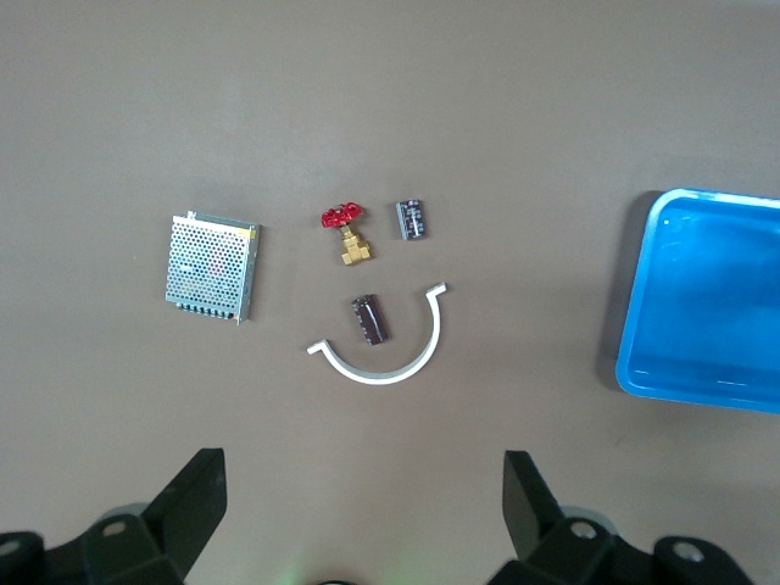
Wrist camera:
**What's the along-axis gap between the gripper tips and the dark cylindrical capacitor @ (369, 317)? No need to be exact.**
45 centimeters

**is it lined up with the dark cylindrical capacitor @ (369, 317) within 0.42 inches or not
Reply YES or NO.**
NO

